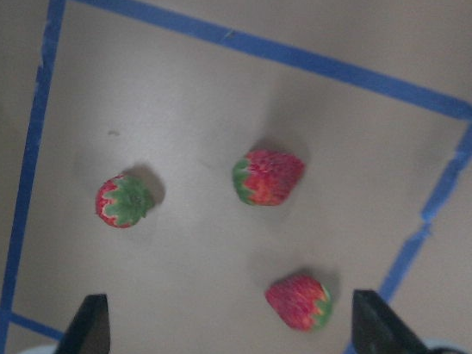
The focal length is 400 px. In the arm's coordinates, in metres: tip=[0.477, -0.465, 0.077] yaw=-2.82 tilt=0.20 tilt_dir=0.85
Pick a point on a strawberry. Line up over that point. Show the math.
Strawberry: at (124, 199)
Spot straight below the gripper: (243, 222)
Error right in the image ~ -0.065 m
Error up in the image ~ 0.021 m
Image right, in the arm's axes = (cos(yaw), sin(yaw)) = (cos(-2.82), sin(-2.82)) = (-0.949, -0.316)
Image up, in the arm's axes = (-sin(yaw), cos(yaw)) = (0.316, -0.949)
Move = error right * image right + error up * image up = -0.065 * (-0.949, -0.316) + 0.021 * (0.316, -0.949) = (0.068, 0.001) m
Target = tip + move = (0.477, -0.465) + (0.068, 0.001) = (0.545, -0.464) m
Length of the move = sqrt(0.068**2 + 0.001**2) = 0.068 m
Lined up already (within 0.02 m)? 0.068 >= 0.02, so no
